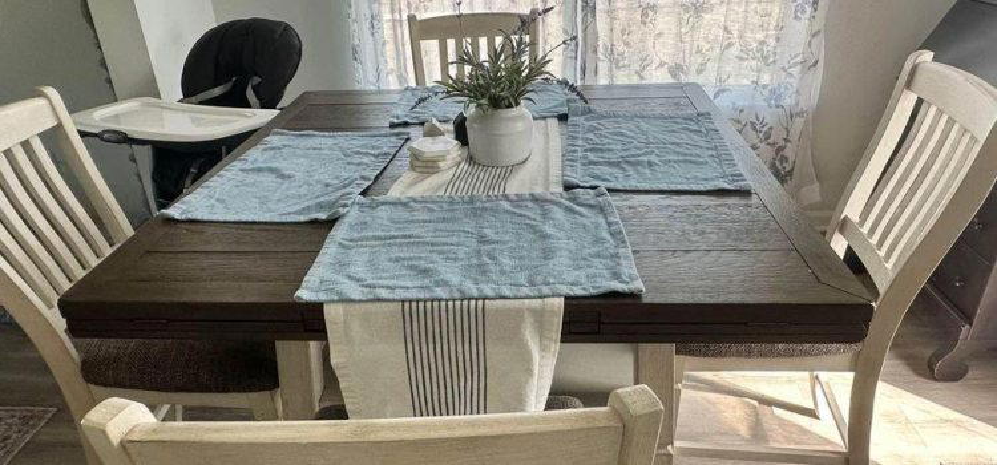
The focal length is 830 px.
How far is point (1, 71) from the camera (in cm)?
288.5
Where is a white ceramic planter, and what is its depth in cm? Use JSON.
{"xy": [500, 136], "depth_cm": 160.0}
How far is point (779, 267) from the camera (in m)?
1.240
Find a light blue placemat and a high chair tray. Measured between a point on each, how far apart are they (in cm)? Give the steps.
Light blue placemat: at (473, 250), depth ≈ 129.9 cm
High chair tray: at (169, 121), depth ≈ 214.1 cm
Gap in the image plane ≈ 86.7 cm
Depth gap = 214.1 − 129.9 = 84.2 cm
Straight-line distance = √(gap in the image plane² + depth gap²) = √(86.7² + 84.2²) = 120.9 cm
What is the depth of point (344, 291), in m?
1.199
